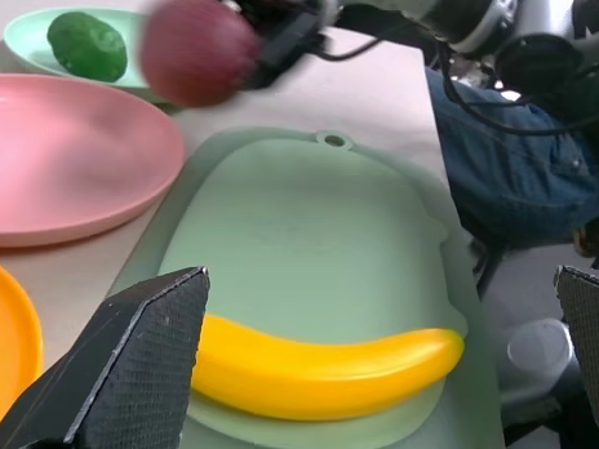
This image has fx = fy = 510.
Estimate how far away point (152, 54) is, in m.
0.28
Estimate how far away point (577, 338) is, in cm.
9.6
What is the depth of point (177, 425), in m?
0.08
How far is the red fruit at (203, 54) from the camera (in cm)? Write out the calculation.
Actual span ≈ 6.3 cm
Edges: (143, 34), (252, 70)
Apparent span = √((252 - 143)² + (70 - 34)²) = 115 px
Distance from the camera = focal length · actual span / apparent span = 510 · 6.3 / 115 = 27.9 cm
